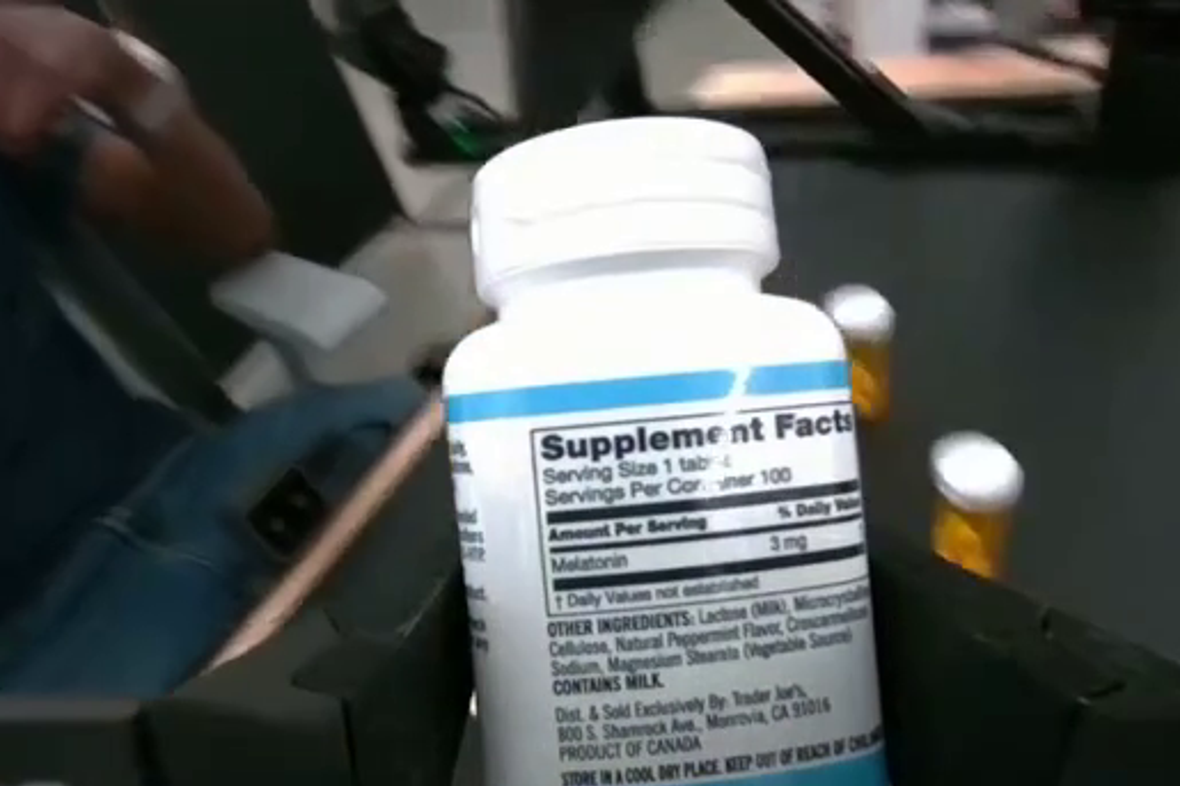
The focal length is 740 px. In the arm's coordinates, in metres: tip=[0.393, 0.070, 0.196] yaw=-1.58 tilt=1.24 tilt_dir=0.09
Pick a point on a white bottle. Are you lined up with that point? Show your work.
White bottle: at (651, 411)
Going straight down, the gripper lands at: (651, 540)
Offset right in the image ≈ 0.007 m
Offset up in the image ≈ -0.010 m (as if seen from straight overhead; perspective puts the point's pixel above the landing spot)
Image right, in the arm's axes = (cos(yaw), sin(yaw)) = (cos(-1.58), sin(-1.58)) = (-0.009, -1.000)
Image up, in the arm's axes = (-sin(yaw), cos(yaw)) = (1.000, -0.009)
Move = offset right × image right + offset up × image up = 0.007 × (-0.009, -1.000) + (-0.010) × (1.000, -0.009) = (-0.010, -0.007) m
New position = tip + move = (0.393, 0.070) + (-0.010, -0.007) = (0.383, 0.063) m
Length of the move = √((-0.010)² + (-0.007)²) = 0.012 m
Lined up (within 0.02 m)? 0.012 < 0.02, so yes
